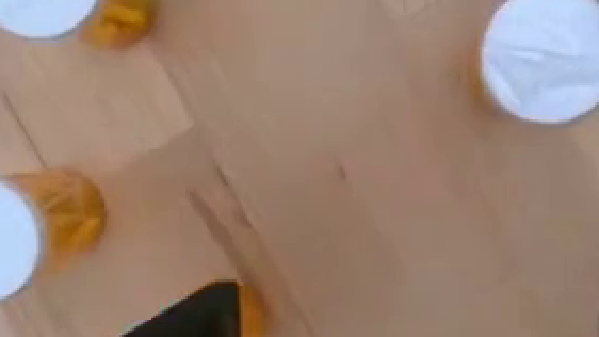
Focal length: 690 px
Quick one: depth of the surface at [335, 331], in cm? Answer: 30.1
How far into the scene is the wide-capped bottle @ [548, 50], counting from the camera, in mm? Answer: 220
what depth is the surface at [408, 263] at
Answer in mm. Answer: 295
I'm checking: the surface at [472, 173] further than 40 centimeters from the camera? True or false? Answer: false
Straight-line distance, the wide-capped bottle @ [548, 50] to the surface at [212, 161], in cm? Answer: 15.0
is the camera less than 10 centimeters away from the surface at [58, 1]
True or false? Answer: false
